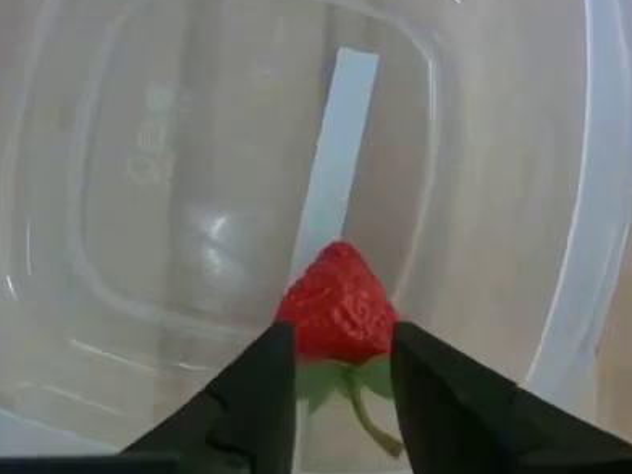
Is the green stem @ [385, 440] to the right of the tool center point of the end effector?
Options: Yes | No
Yes
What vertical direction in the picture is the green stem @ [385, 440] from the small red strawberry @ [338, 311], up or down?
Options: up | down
down
